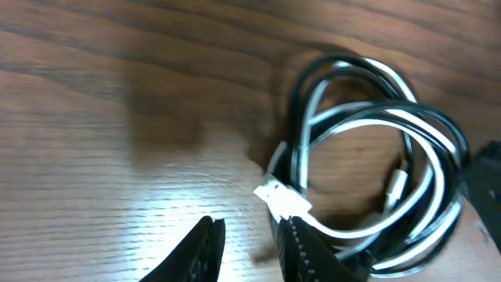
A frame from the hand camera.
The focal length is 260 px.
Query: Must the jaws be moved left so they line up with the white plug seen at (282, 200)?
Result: no
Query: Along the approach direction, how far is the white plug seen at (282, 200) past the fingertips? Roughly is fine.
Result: 1 in
